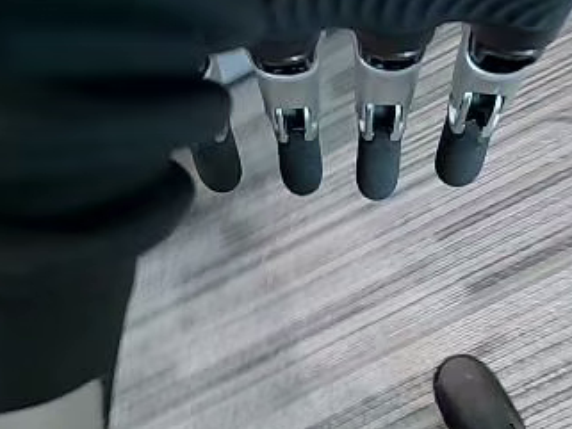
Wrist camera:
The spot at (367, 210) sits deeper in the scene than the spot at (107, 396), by 21.2 inches.
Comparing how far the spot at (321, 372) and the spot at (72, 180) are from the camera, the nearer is the spot at (72, 180).
